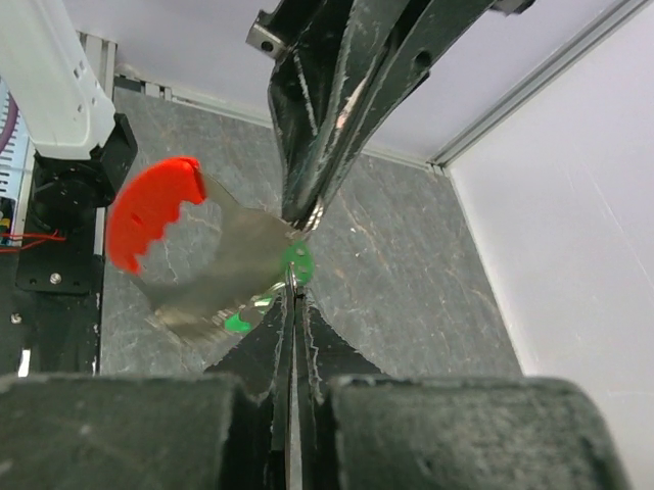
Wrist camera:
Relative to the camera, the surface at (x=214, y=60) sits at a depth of 0.70 meters.
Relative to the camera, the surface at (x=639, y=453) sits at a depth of 0.69 meters.
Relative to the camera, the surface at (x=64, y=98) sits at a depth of 0.33 meters.
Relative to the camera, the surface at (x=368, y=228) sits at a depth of 0.76 meters.
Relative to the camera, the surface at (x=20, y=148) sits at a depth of 0.49 meters.
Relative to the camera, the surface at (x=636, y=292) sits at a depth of 0.71 meters.
